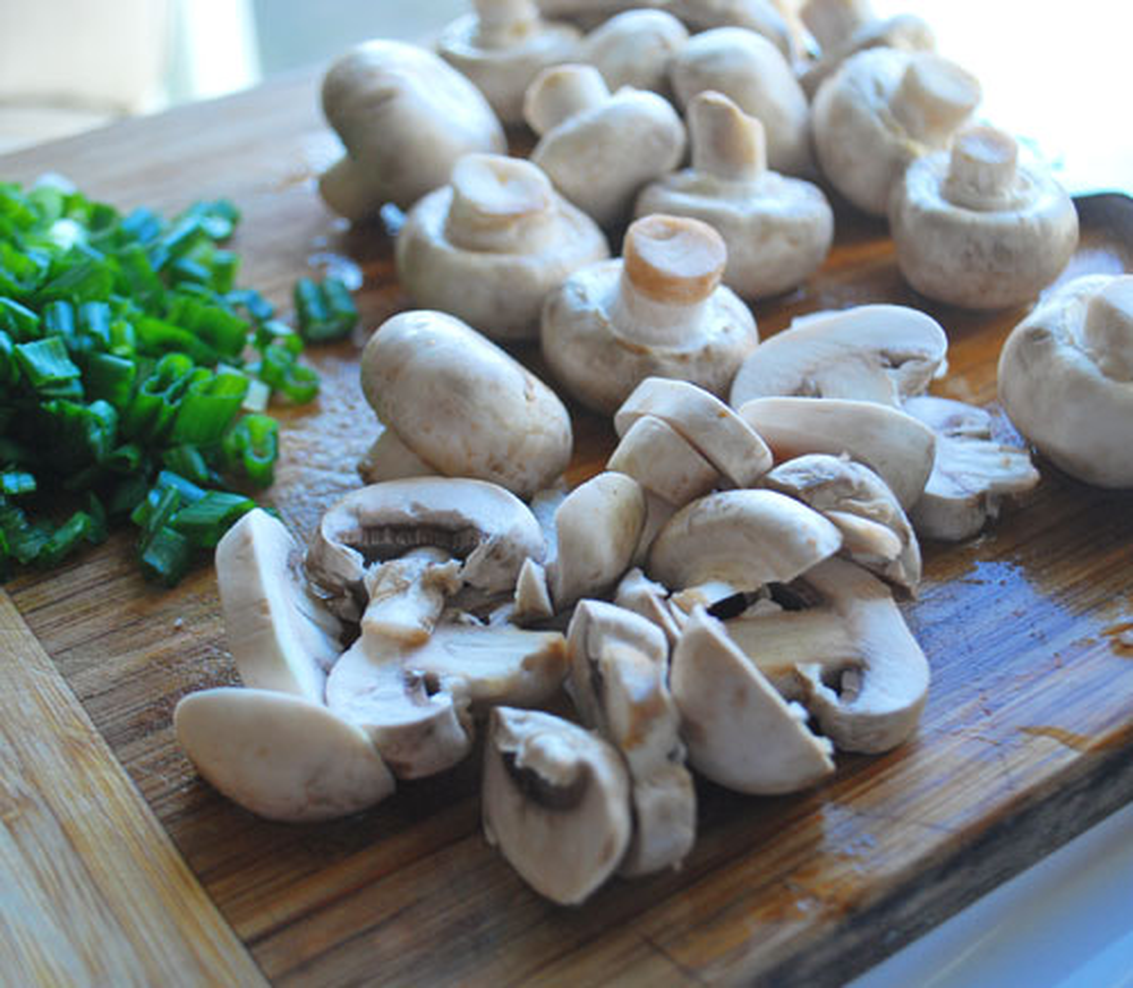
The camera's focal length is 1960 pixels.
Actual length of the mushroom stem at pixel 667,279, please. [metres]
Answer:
approx. 0.024m
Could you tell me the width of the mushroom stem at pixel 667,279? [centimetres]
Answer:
approx. 1.7cm
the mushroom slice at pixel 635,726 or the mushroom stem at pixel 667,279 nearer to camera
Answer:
the mushroom slice
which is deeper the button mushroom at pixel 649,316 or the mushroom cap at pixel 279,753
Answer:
the button mushroom
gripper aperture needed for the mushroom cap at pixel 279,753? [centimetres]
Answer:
approx. 1.8cm
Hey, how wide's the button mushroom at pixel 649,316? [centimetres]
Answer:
approx. 3.6cm
